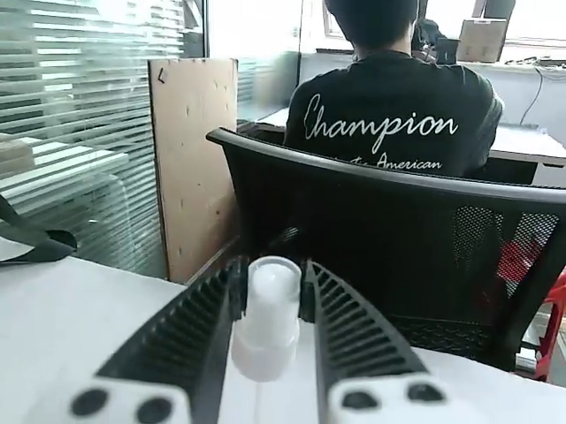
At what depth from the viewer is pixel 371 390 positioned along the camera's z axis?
78mm

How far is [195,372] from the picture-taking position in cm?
8.6

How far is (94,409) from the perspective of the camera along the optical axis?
0.233ft

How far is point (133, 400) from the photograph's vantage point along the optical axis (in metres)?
0.073

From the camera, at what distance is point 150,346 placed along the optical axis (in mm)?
92

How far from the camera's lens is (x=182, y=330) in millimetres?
97

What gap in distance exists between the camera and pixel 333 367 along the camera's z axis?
0.089m

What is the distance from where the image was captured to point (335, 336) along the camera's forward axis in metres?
0.100

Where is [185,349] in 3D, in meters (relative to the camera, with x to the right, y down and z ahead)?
(-0.024, 0.032, 0.092)

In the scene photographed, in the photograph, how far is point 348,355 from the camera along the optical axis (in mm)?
94
